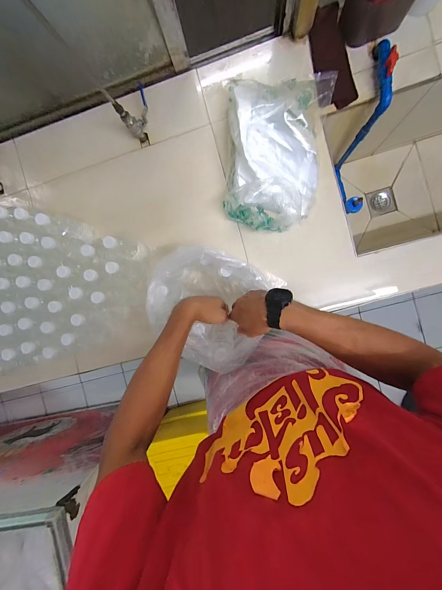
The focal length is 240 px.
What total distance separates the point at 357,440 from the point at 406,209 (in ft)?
3.753

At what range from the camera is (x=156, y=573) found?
20.0 centimetres

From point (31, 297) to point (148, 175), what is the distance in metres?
0.461

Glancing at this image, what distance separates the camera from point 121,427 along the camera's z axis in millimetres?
339

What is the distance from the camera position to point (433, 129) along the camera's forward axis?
1.021 metres

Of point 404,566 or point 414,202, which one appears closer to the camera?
point 404,566

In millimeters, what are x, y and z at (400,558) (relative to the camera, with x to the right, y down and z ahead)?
(109, 159, 146)

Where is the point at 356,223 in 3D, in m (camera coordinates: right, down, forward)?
(0.581, -0.303, 1.031)

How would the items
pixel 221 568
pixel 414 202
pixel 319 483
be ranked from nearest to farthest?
pixel 221 568 < pixel 319 483 < pixel 414 202

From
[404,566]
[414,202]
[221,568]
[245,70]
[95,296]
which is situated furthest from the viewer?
[414,202]

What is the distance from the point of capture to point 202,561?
0.627 feet

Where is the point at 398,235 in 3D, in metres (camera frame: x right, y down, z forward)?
(0.806, -0.270, 1.093)

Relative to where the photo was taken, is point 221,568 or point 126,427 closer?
point 221,568

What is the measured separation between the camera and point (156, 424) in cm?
37.5

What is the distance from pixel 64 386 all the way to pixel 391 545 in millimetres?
1933

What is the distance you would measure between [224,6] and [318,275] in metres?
2.279

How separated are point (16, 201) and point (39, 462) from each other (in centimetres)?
105.8

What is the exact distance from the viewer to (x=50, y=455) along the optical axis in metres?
1.076

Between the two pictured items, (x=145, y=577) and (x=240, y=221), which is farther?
(x=240, y=221)

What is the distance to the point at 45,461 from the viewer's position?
103.4 centimetres

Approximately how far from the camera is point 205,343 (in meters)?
0.526

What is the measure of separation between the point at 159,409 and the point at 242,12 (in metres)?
2.460

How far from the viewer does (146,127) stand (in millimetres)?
716
